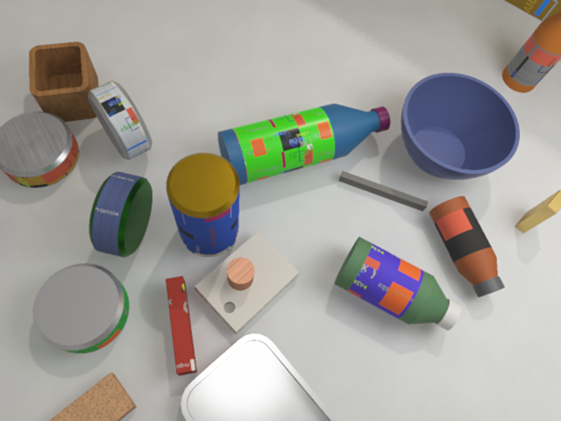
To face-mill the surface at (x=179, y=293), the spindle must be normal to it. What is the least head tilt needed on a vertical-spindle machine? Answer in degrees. 1°.
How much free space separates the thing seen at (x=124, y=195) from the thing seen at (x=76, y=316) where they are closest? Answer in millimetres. 13 mm.
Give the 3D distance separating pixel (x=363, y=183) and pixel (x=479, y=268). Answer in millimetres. 159 mm.
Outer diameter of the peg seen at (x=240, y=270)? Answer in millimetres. 28 mm.
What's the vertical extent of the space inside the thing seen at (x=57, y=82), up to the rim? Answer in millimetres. 47 mm.
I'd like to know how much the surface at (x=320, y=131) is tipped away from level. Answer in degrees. 21°.
